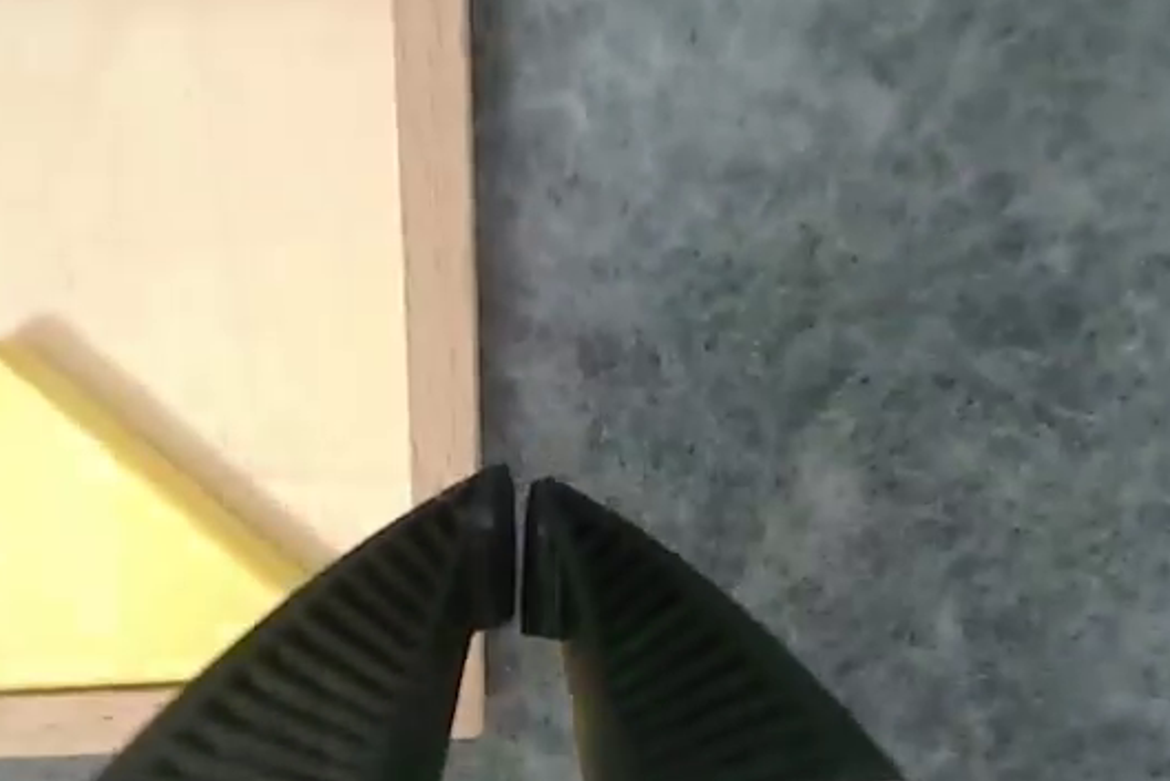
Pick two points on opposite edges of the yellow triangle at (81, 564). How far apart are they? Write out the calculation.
Real span ~ 4.2 cm
Opposite edges: (74, 385), (86, 685)
Apparent span = sqrt((86 - 74)**2 + (685 - 385)**2) = 300 px
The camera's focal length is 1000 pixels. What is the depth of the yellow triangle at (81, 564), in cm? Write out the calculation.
Depth = focal length * real span / apparent span = 1000 * 4.2 / 300 = 14.0 cm
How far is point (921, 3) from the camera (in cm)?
14.4
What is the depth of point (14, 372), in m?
0.137
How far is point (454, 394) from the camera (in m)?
0.138
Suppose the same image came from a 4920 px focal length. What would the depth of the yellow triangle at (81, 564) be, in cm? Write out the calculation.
Depth = focal length * real span / apparent span = 4920 * 4.2 / 300 = 68.9 cm
